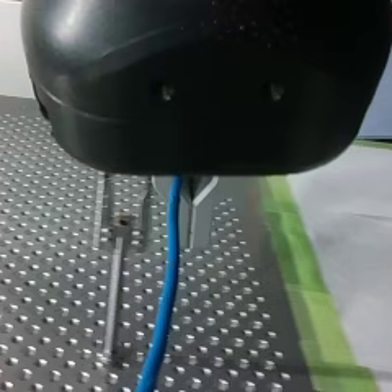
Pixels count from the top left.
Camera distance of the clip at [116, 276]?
32 cm
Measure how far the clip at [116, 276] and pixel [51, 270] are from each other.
13 cm
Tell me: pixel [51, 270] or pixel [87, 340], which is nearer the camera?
pixel [87, 340]
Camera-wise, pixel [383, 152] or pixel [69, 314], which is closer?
pixel [69, 314]
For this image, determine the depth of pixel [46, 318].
38 cm
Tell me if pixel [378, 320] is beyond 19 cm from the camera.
yes
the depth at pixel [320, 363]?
39 cm
